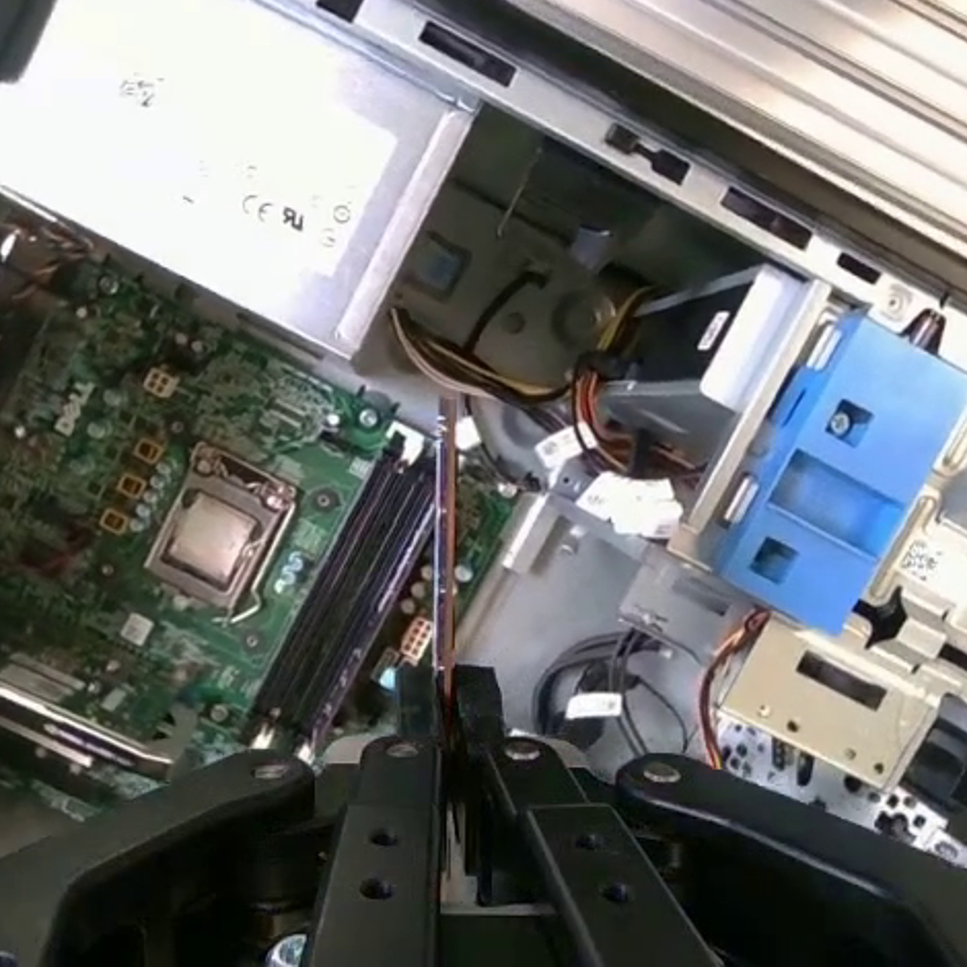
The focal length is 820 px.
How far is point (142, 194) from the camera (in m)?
0.225
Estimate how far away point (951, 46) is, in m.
0.202
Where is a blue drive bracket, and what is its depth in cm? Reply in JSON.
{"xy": [863, 422], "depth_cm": 22.6}
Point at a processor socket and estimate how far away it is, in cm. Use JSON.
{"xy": [227, 519], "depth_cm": 37.4}
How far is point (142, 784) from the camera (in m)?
0.392
